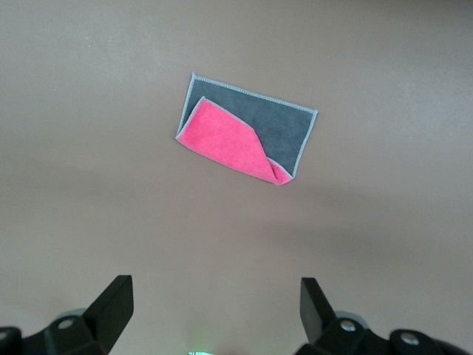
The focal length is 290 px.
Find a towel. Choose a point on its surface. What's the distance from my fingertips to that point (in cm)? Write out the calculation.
Where the fingertips would meet: at (219, 282), depth ≈ 16.4 cm
Towel: at (255, 133), depth ≈ 54.6 cm
Forward = object depth - fingertip depth = 54.6 - 16.4 = 38.2 cm
Right of the fingertips ≈ 4.3 cm
Down from the fingertips ≈ -14.6 cm
Straight-line distance = √(forward² + right² + down²) = √(38.2² + 4.3² + (-14.6)²) = 41.1 cm
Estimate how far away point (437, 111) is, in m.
0.535
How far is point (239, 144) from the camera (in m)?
0.551
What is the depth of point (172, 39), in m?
0.515
